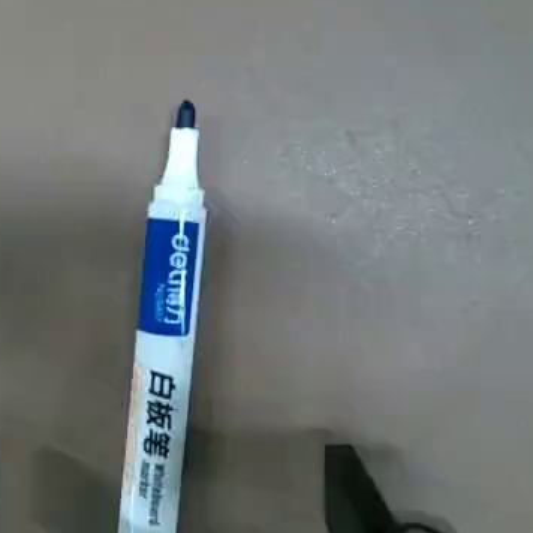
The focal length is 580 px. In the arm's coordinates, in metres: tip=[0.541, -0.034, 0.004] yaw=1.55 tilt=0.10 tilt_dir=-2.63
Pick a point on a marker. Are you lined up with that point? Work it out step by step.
Marker: at (163, 354)
Spot straight below the gripper: (163, 452)
Error right in the picture ~ 0.001 m
Error up in the picture ~ 0.029 m
Picture right, in the arm's axes = (cos(yaw), sin(yaw)) = (cos(1.55), sin(1.55)) = (0.021, 1.000)
Picture up, in the arm's axes = (-sin(yaw), cos(yaw)) = (-1.000, 0.021)
Move = error right * picture right + error up * picture up = 0.001 * (0.021, 1.000) + 0.029 * (-1.000, 0.021) = (-0.029, 0.002) m
New position = tip + move = (0.541, -0.034) + (-0.029, 0.002) = (0.512, -0.032) m
Length of the move = sqrt((-0.029)**2 + 0.002**2) = 0.029 m
Lined up (within 0.02 m)? 0.029 >= 0.02, so no
